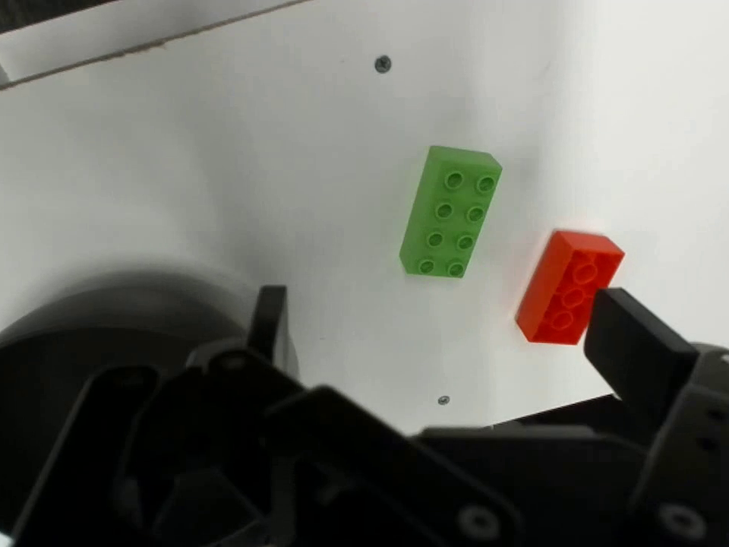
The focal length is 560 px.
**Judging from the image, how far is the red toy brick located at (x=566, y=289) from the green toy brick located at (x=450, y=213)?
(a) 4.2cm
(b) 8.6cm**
b

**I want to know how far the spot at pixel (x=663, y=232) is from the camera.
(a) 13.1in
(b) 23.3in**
a

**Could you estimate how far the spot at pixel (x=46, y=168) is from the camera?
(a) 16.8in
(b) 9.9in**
b

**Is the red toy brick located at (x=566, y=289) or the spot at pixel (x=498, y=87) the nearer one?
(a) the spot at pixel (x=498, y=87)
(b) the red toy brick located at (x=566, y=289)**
a

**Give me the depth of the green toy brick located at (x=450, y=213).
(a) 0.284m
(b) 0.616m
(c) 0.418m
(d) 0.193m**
a

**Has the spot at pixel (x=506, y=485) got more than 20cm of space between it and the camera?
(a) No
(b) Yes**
a

